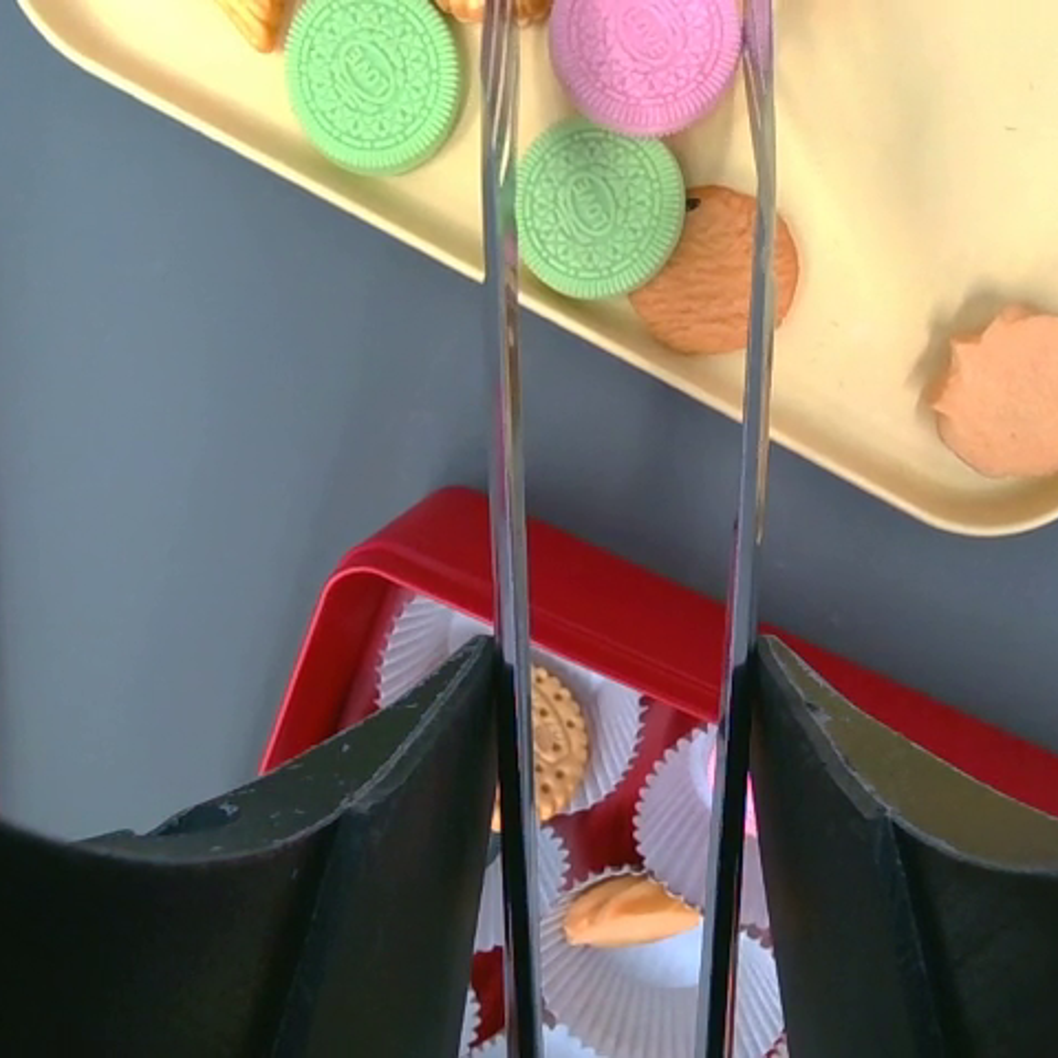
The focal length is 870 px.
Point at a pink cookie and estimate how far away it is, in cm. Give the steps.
Position in the image: (642, 67)
Edge pixels: (556, 69), (735, 69)
Apparent size = 735 - 556 = 179 px
Actual size ≈ 4.1 cm
Depth = focal length × actual size / apparent size = 870 × 4.1 / 179 = 19.9 cm
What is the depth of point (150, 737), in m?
0.28
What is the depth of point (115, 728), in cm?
28.3
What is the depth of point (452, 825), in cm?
10.4
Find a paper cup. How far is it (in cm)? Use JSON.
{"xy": [673, 810], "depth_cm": 24.3}
